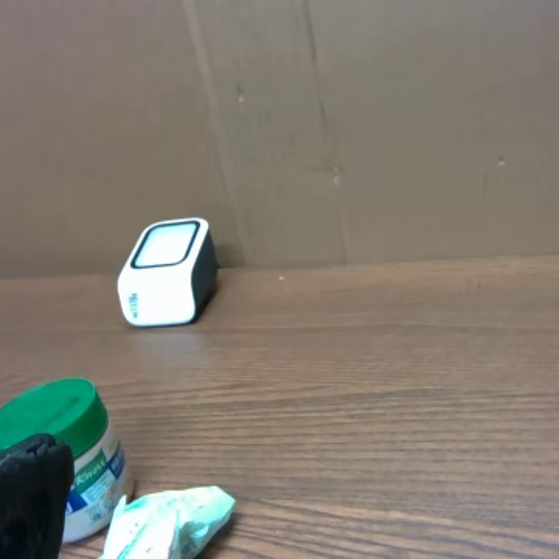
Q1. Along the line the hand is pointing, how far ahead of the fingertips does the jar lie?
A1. approximately 6.9 in

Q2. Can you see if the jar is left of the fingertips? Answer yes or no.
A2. yes

